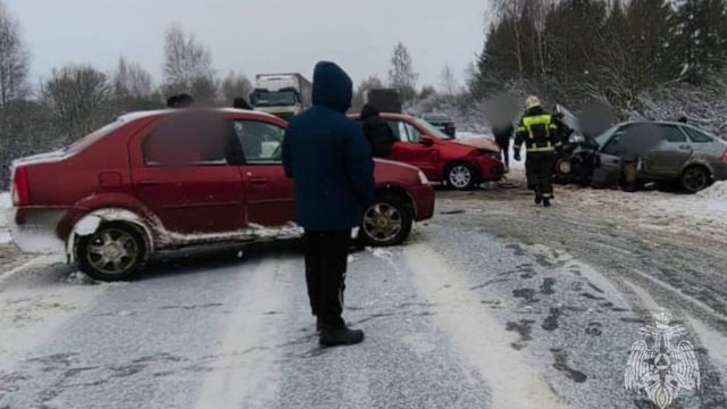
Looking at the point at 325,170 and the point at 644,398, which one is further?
the point at 325,170

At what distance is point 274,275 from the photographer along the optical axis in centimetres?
716

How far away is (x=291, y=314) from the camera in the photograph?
570cm

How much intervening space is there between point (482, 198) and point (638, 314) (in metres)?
8.50

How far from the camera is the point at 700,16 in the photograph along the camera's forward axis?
42125mm

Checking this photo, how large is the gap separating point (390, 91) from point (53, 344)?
39.6 meters

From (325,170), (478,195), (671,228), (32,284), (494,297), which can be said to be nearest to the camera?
(325,170)

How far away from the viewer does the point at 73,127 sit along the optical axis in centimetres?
3412

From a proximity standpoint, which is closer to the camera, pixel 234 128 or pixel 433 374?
pixel 433 374

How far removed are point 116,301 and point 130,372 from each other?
6.55 feet

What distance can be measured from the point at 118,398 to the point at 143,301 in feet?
7.53

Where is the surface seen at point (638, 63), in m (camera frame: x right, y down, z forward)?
(10.66, -5.47, 28.69)

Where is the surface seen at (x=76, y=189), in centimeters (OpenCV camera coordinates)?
(-271, -15, 702)

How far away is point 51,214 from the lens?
22.8 ft

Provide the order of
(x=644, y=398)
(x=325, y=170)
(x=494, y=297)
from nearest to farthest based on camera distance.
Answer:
(x=644, y=398) → (x=325, y=170) → (x=494, y=297)

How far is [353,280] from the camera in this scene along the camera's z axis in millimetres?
6742

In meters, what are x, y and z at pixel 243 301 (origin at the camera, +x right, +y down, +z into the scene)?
(-1.00, 0.81, 6.17)

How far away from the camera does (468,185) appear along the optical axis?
49.7 feet

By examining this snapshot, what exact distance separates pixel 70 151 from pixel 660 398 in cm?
575

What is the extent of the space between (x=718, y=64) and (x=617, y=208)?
27948 mm

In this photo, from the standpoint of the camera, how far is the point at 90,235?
7059 mm

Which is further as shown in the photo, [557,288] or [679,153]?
[679,153]

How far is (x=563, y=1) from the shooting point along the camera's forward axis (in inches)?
1710
